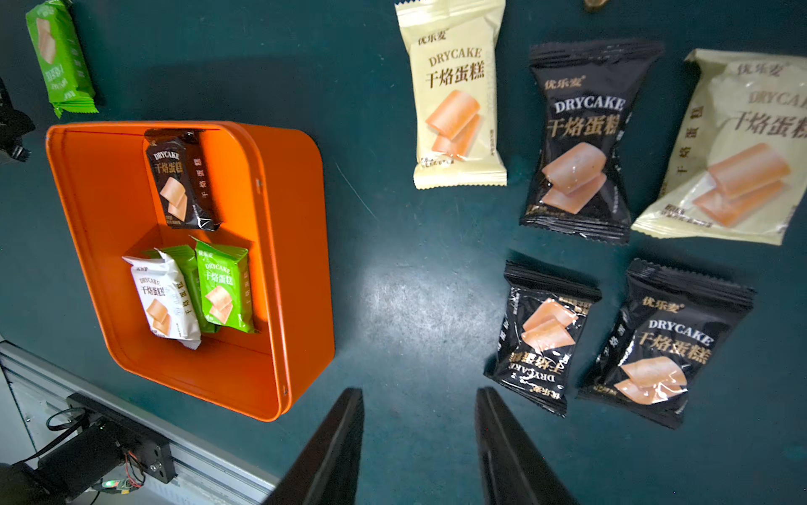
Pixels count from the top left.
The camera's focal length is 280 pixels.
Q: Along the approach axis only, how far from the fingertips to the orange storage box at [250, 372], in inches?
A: Roughly 4.4 in.
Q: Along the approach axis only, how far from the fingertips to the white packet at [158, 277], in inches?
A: Roughly 5.5 in.
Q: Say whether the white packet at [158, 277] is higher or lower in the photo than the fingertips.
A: Higher.
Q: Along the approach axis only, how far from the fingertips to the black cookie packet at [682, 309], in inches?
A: Roughly 2.1 in.
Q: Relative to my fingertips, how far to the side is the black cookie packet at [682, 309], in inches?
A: Right by 5.2 in.
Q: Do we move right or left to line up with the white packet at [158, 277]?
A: Left.
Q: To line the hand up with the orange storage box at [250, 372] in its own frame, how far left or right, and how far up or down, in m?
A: Left by 0.142 m and down by 0.111 m.
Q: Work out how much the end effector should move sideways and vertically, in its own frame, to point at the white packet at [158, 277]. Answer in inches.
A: Left by 8.5 in and down by 1.6 in.
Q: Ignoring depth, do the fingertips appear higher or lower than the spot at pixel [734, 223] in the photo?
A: Lower.
